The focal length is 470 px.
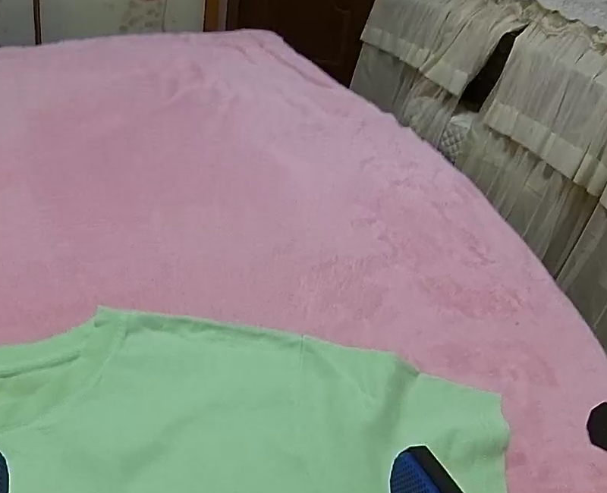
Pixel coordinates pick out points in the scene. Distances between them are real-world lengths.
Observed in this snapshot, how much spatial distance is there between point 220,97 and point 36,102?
318 mm

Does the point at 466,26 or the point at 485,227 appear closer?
the point at 485,227

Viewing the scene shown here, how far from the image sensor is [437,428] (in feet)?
0.96

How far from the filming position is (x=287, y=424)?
10.79 inches

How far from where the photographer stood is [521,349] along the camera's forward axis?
383 mm

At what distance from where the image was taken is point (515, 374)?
35.8cm

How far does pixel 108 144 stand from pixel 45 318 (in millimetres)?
326

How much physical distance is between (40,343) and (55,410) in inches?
2.32

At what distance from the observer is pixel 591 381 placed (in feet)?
1.24

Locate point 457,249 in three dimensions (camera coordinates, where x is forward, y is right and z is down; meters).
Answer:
(0.479, 0.165, -0.001)

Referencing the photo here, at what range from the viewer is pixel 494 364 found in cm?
36.1

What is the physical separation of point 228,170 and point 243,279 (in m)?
0.20

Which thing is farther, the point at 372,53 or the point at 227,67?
the point at 372,53

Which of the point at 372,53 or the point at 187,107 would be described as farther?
the point at 372,53

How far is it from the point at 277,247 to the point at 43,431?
26.0 cm

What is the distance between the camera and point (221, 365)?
30.0cm

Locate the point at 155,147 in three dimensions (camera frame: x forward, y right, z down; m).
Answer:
(0.568, -0.184, -0.131)

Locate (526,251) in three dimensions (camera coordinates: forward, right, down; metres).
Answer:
(0.523, 0.275, -0.003)

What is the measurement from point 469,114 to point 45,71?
1.09 meters

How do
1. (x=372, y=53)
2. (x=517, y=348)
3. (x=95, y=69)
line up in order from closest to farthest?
(x=517, y=348), (x=95, y=69), (x=372, y=53)

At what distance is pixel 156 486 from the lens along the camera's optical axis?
226 millimetres

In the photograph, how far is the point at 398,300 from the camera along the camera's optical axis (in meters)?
0.40

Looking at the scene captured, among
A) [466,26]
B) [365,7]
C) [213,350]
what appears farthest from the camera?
[365,7]
